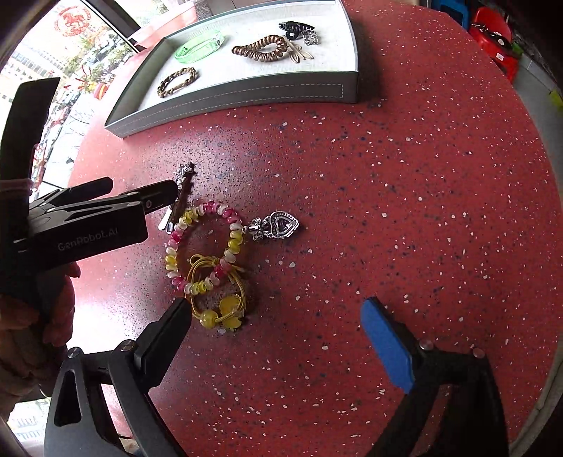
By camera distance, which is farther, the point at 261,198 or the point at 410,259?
the point at 261,198

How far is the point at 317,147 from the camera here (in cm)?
14.7

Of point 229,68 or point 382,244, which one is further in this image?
point 229,68

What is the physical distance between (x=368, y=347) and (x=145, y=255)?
19.6cm

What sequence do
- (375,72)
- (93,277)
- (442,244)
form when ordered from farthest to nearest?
(93,277)
(375,72)
(442,244)

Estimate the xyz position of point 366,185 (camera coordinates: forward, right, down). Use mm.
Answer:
(135, 61, -37)

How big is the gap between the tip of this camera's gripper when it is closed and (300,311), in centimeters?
1.8

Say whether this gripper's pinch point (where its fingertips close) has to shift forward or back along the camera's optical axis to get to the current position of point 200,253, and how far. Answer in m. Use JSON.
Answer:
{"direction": "forward", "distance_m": 0.028}

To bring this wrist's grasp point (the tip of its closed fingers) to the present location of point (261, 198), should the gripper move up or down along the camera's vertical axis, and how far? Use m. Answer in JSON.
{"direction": "up", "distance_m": 0.066}

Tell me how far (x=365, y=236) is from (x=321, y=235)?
0.029 m

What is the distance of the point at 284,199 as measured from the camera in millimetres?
147

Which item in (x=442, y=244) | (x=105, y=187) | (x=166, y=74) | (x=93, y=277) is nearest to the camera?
(x=442, y=244)

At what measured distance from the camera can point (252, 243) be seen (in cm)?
14.8

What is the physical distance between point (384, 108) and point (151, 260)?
0.240m

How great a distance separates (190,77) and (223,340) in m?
0.277

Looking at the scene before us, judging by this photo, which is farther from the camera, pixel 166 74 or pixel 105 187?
pixel 166 74

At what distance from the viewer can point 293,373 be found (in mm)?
128

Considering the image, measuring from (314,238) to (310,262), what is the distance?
15mm

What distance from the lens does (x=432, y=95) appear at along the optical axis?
0.420ft

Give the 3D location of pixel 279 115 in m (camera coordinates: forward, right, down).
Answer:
(0.159, 0.003, -0.104)

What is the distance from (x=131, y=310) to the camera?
0.170 m

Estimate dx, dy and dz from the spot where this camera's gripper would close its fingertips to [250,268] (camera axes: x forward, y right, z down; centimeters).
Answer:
(1.7, -1.8, -1.7)

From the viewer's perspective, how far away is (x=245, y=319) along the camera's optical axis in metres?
0.142

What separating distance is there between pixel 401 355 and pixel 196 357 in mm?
147

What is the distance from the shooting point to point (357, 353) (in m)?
0.120

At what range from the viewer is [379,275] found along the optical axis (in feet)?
0.410

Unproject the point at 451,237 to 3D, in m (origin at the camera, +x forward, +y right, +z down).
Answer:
(0.114, 0.123, -0.001)
